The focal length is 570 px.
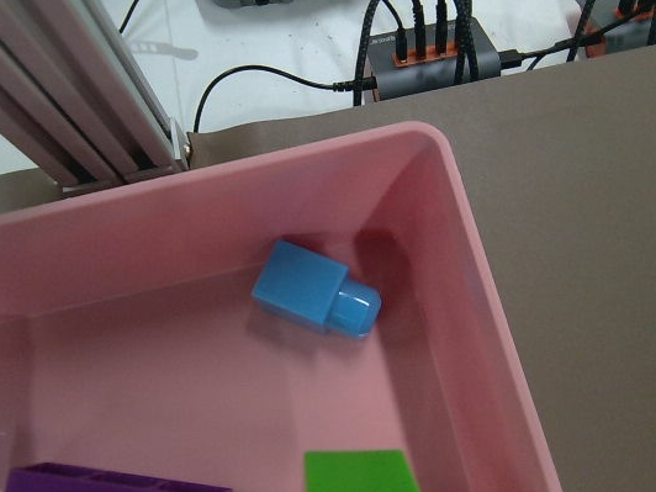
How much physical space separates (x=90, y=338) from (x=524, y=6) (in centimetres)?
42.5

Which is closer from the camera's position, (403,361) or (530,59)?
(403,361)

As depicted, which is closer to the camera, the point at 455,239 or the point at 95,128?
the point at 455,239

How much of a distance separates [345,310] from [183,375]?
0.307 feet

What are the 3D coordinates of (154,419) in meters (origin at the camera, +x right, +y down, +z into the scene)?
(-0.087, 0.088, 0.285)

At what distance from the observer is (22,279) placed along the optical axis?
0.859ft

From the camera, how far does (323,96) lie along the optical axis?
45.9 centimetres

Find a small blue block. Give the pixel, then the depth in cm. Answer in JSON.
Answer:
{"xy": [313, 291], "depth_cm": 26.9}

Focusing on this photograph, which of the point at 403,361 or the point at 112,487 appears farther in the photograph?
the point at 403,361

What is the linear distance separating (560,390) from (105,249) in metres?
0.227

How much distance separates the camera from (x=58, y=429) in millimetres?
286

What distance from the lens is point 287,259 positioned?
27.5cm

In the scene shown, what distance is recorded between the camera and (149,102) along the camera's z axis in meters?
0.277

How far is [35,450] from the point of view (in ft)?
0.928

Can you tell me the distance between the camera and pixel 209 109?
0.464 m

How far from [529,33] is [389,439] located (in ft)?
1.178

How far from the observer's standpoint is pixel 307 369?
29.0 cm

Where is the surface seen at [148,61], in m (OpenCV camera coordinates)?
(-0.153, -0.158, 0.485)
